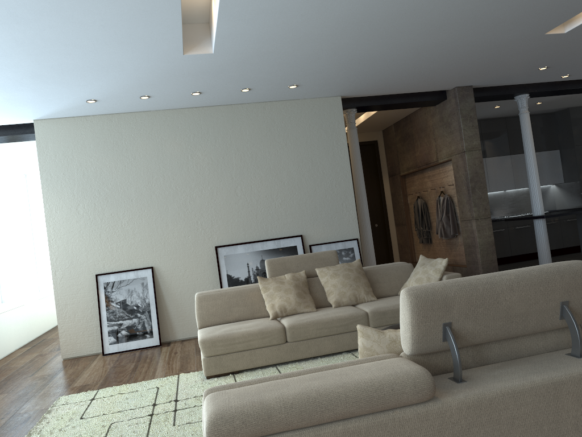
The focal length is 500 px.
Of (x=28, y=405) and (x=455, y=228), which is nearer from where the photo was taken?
(x=28, y=405)

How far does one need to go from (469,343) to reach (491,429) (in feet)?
1.08

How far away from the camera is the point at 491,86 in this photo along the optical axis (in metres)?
7.68

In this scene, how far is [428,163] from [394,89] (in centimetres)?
188

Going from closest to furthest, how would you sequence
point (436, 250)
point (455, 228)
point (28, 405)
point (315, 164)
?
point (28, 405), point (315, 164), point (455, 228), point (436, 250)

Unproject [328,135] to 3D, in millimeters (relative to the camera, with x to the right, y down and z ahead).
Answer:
(526, -1159, 7014)

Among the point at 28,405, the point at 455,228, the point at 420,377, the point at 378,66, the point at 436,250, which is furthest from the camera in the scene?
the point at 436,250

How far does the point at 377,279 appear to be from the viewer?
210 inches

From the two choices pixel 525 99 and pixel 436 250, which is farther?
pixel 436 250

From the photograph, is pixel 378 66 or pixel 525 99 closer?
pixel 378 66

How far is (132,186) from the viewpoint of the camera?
647 centimetres

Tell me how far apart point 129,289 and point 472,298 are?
5267mm

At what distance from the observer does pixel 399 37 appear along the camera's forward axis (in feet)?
16.7

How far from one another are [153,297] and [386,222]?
5.40 meters

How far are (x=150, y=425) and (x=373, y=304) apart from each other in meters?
2.38

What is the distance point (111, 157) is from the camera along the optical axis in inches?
253

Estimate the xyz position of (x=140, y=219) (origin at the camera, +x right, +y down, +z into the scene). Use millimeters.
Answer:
(-1936, 11, 6466)

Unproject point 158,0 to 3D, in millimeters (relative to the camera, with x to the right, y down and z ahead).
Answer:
(-968, -1586, 3678)

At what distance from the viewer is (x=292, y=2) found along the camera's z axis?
3.99 metres

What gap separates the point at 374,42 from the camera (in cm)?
514

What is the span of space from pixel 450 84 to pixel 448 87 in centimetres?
19

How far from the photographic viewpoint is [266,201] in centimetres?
680

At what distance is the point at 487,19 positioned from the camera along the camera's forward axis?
16.1 ft
